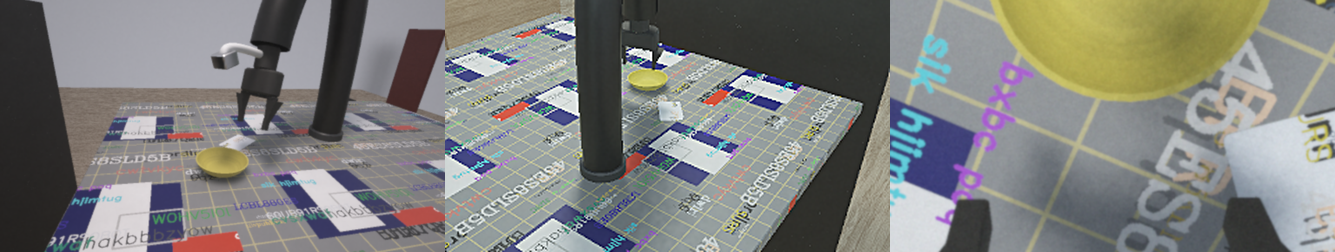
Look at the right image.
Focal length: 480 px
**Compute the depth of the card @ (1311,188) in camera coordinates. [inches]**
8.8 in

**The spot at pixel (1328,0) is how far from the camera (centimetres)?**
19.4 cm

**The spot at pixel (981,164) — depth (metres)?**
0.221 m

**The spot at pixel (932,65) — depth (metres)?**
0.203 m

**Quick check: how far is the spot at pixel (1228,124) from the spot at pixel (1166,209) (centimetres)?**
4.9 cm

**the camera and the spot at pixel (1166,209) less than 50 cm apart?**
yes

